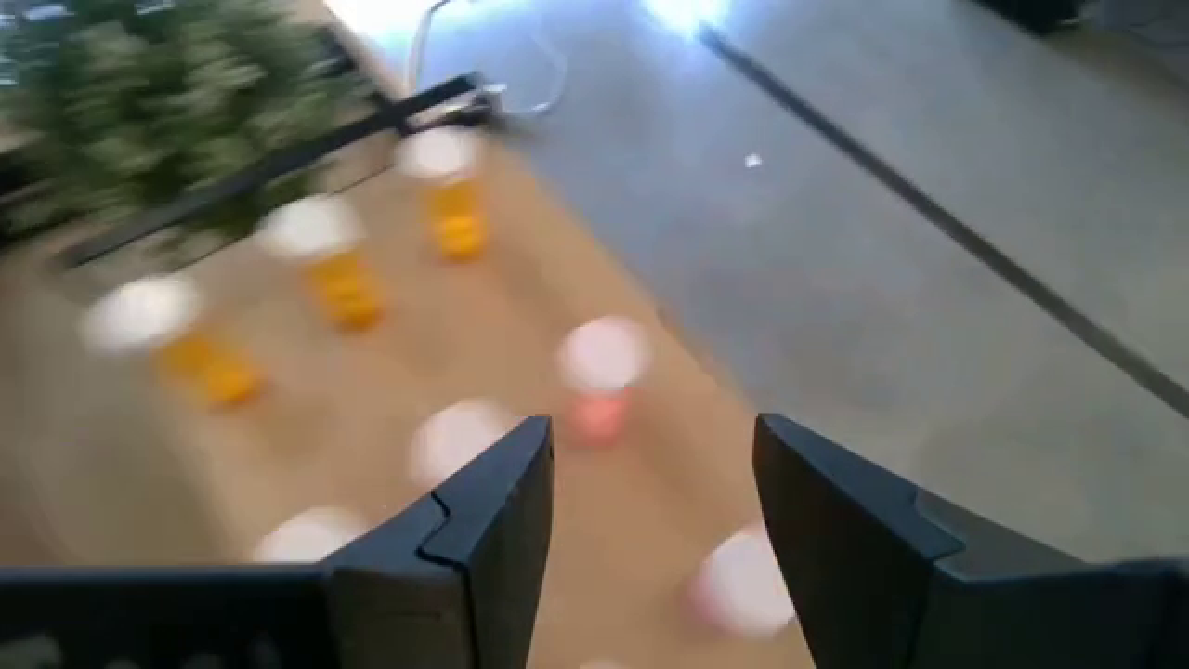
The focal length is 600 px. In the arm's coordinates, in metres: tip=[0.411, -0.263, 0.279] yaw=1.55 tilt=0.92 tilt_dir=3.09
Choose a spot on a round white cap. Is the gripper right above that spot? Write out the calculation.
Round white cap: at (145, 313)
Where the gripper would land: (620, 578)
Error right in the image ≈ -0.160 m
Error up in the image ≈ 0.068 m
Image right, in the arm's axes = (cos(yaw), sin(yaw)) = (cos(1.55), sin(1.55)) = (0.021, 1.000)
Image up, in the arm's axes = (-sin(yaw), cos(yaw)) = (-1.000, 0.021)
Move = error right · image right + error up · image up = -0.160 · (0.021, 1.000) + 0.068 · (-1.000, 0.021) = (-0.071, -0.159) m
New position = tip + move = (0.411, -0.263) + (-0.071, -0.159) = (0.340, -0.422) m
Distance to move = √((-0.071)² + (-0.159)²) = 0.174 m
Lined up (within 0.02 m)? 0.174 ≥ 0.02, so no
